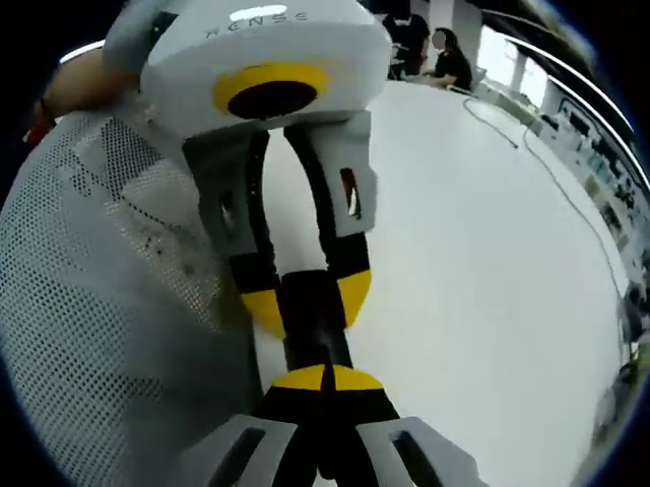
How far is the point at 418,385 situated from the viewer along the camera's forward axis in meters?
0.126

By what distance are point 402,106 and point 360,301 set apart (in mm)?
491

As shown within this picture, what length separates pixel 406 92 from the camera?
0.459 m

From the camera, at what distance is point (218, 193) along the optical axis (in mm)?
87

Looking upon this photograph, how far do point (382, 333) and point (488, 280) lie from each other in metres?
0.120

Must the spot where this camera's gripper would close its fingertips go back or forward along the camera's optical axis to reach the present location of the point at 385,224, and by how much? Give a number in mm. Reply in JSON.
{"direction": "forward", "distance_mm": 68}

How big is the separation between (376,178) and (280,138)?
0.864 ft

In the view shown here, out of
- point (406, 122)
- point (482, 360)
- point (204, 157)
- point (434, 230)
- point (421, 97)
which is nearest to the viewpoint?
point (204, 157)

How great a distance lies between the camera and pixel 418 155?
0.261m

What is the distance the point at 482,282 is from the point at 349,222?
6.00 inches

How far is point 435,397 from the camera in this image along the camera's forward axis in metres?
0.119

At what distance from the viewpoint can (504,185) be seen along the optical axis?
0.240m

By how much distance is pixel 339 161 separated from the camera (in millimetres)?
90

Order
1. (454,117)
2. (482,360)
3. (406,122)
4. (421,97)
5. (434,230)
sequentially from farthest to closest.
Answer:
1. (421,97)
2. (454,117)
3. (406,122)
4. (434,230)
5. (482,360)

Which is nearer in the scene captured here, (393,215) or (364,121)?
(364,121)

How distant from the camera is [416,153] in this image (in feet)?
0.864

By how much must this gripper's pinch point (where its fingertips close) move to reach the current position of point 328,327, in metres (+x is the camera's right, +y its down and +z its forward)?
(-0.010, -0.014, 0.003)

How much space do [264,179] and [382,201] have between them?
13.9cm

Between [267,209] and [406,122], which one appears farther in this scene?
[406,122]

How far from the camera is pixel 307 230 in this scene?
19.5cm

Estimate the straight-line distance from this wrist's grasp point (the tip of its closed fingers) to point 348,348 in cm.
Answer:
1.7

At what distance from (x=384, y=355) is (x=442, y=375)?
0.050 m

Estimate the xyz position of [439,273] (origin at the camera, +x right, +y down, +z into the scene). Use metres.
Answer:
(0.098, 0.010, 0.169)

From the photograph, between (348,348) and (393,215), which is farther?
(393,215)

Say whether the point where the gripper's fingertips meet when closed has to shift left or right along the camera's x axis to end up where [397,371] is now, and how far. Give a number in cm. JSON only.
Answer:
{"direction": "right", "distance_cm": 3.9}

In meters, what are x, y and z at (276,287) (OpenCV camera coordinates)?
(-0.028, 0.015, 0.118)

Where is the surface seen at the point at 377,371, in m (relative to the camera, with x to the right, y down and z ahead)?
(0.036, 0.077, 0.133)
